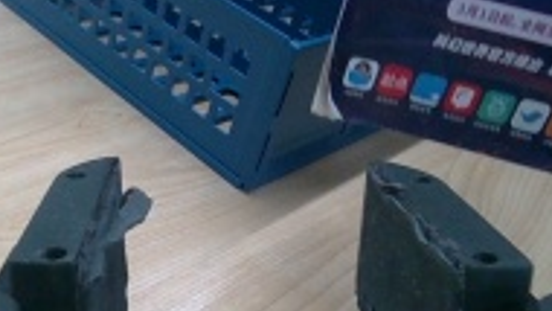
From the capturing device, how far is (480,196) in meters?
0.421

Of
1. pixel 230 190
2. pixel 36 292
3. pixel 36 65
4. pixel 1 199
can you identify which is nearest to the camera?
pixel 36 292

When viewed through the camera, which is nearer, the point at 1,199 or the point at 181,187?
the point at 1,199

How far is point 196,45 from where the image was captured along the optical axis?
0.342 meters

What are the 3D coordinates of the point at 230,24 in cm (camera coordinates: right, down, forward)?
(-2.4, -6.5, 32.4)

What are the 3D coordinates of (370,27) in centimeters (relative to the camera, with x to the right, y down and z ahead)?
(3.7, -5.1, 26.9)

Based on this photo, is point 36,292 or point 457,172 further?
point 457,172

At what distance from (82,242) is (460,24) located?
0.712ft

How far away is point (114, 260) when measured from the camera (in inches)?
3.50

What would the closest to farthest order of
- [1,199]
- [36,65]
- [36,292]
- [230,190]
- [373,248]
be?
[36,292] → [373,248] → [1,199] → [230,190] → [36,65]

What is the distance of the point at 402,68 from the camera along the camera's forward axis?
273 millimetres

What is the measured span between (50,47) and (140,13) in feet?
0.289

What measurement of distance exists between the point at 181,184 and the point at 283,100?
2.78 inches

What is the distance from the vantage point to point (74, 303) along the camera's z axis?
0.245 ft

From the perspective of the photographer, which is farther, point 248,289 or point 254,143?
point 254,143

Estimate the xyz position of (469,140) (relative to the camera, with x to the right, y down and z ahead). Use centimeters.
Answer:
(8.1, -0.5, 28.0)

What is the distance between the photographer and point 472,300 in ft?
0.256

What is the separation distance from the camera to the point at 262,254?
31.0 centimetres

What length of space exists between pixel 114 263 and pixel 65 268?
0.016 m

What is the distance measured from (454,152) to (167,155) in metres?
0.214

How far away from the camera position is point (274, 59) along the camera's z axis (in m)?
0.312

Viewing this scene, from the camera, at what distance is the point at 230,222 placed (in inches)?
12.70
